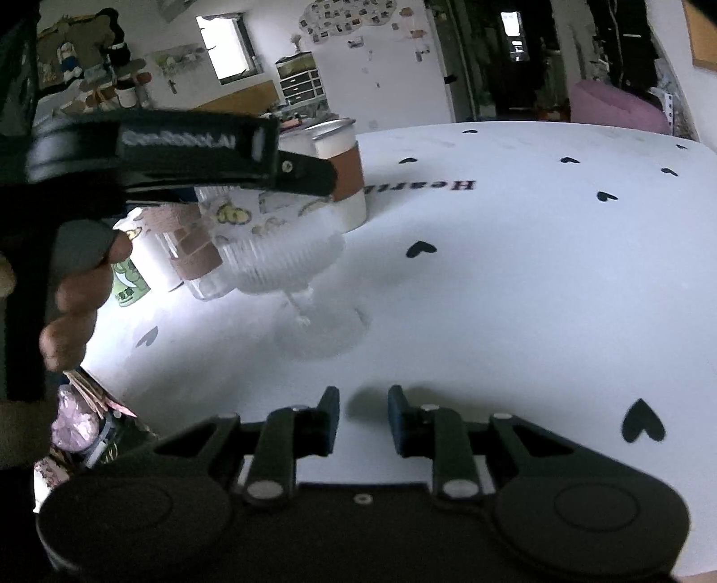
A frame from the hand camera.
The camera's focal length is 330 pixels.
What's the 3D distance the spot at pixel (205, 553) to the white table at (515, 279)? Roughly is fine.
9 inches
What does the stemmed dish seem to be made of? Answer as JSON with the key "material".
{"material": "clear glass or plastic"}
i need the depth for the spot at pixel (423, 371)
Roughly is fine.
7 inches
If I'm looking through this camera, how far away is the white table at (515, 279)? Roughly is fine.
8 inches
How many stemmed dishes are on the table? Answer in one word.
One
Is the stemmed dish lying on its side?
No, the stemmed dish is standing upright.
